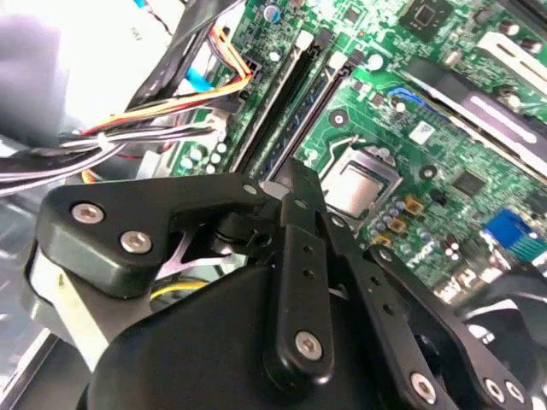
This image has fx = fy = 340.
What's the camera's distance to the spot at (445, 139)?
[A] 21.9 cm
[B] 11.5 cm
[A]
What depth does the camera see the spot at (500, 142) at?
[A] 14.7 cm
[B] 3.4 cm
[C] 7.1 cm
[A]
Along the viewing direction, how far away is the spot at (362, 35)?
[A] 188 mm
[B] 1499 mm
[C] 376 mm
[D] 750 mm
[A]
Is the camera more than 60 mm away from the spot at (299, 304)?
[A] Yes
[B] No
[A]
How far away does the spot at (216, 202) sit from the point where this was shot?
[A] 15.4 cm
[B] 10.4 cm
[B]
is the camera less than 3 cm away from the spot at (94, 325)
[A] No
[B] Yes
[A]
